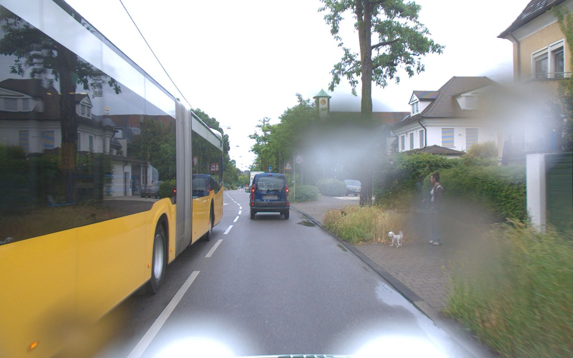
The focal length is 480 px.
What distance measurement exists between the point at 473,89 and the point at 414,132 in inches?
229

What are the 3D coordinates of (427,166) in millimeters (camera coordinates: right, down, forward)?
(7002, -496, 24780)

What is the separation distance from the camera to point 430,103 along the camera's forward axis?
4184 cm

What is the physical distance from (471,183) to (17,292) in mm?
12785

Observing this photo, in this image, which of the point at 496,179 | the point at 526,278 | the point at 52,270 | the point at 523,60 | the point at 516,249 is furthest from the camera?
the point at 523,60

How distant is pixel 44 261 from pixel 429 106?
41.0 metres

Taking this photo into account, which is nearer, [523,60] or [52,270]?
[52,270]

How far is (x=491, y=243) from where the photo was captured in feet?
16.4

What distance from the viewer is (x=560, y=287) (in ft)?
12.5

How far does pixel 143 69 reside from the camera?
216 inches

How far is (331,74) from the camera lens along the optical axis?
16816 mm

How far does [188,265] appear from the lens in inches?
345

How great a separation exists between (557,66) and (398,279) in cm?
1702

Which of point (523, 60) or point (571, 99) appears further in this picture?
point (523, 60)

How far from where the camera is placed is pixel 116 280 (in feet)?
15.0

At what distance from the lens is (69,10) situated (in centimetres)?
341

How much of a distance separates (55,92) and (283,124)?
118 feet

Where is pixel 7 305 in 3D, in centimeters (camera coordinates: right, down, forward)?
(-157, 69, 267)

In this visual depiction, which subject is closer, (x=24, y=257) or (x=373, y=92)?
(x=24, y=257)

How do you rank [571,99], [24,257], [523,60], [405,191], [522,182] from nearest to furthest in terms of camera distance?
[24,257], [522,182], [571,99], [523,60], [405,191]

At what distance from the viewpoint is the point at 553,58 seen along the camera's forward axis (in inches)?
800

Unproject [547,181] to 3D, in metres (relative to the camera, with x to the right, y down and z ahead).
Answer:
(5.46, 0.11, 10.25)

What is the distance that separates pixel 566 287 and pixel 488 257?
65.0 inches
